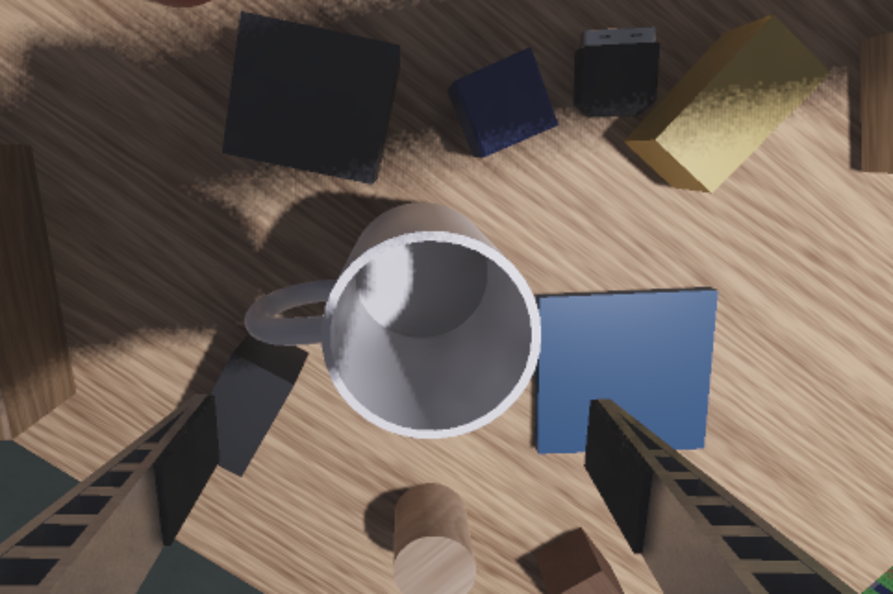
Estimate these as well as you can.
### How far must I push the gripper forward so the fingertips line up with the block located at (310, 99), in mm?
Roughly 99 millimeters

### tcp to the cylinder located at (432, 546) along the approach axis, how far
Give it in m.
Roughly 0.103 meters

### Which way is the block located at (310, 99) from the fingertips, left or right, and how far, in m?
0.035 meters to the left

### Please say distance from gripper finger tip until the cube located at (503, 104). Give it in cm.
Roughly 14.3 centimeters

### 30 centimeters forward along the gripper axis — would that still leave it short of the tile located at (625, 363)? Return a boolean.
False

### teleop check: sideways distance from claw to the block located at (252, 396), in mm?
67 millimeters to the left

